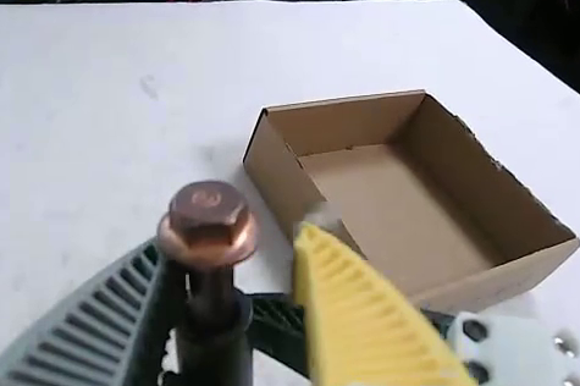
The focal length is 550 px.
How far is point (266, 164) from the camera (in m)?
0.39
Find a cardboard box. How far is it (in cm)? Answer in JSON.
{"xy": [442, 220], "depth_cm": 43.8}
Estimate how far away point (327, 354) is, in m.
0.09
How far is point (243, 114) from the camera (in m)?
0.46
